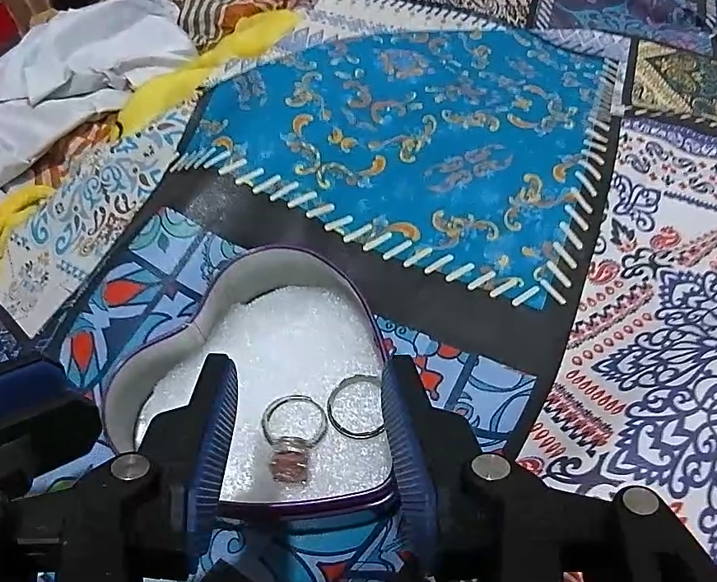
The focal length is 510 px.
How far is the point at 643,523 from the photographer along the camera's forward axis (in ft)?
0.21

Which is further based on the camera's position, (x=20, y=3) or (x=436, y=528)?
(x=20, y=3)

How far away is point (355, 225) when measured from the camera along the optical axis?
234 millimetres

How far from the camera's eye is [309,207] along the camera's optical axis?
0.23m

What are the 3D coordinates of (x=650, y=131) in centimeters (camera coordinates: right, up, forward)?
(16.4, 8.3, 23.8)

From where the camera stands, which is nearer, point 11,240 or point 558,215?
point 558,215

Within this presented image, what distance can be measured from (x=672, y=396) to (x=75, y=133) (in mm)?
659

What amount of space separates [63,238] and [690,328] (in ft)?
1.10

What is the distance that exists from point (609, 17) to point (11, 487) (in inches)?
24.09

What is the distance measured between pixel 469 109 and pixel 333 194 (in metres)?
0.10

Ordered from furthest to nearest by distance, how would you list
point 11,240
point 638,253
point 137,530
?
point 11,240, point 638,253, point 137,530

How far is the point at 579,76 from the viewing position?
0.32 meters

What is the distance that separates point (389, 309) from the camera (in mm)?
211

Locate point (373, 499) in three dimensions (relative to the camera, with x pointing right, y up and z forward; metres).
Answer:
(0.005, -0.060, 0.138)

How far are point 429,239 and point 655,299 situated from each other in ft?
0.35

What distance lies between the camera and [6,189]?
1.740 feet

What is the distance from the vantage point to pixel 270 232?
22.9 cm

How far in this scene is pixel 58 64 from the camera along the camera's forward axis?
1.964 ft

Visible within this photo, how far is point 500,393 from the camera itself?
0.18 m

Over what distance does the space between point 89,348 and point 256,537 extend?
116 millimetres

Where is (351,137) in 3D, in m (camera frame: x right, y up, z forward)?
(-0.003, 0.080, 0.258)

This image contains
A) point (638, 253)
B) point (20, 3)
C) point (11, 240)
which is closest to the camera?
point (638, 253)

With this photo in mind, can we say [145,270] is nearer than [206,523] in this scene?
No
